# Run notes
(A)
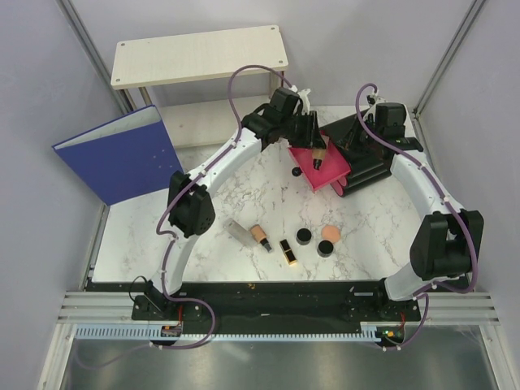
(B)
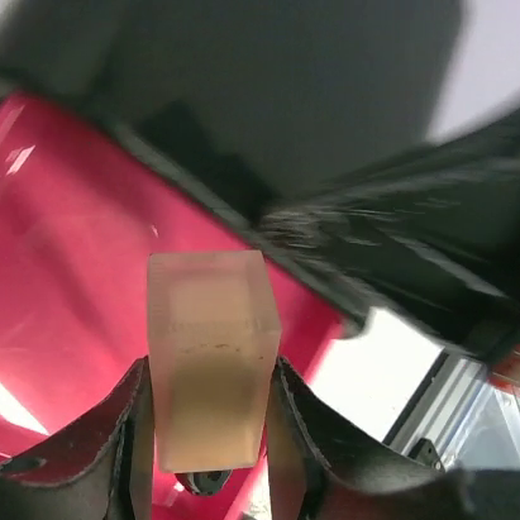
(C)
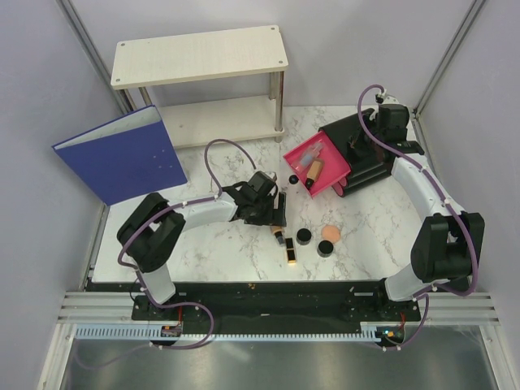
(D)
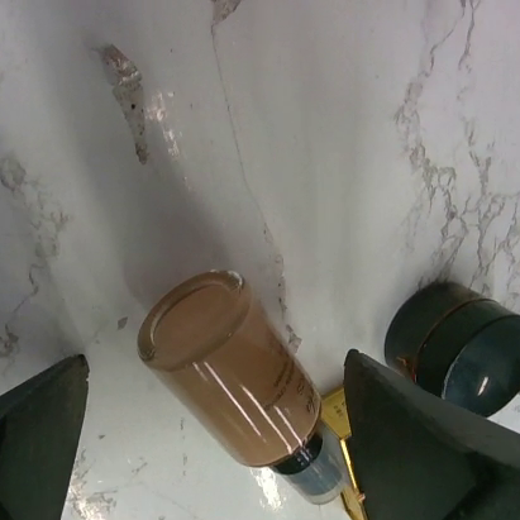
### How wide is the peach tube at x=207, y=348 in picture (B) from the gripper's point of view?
3.2 centimeters

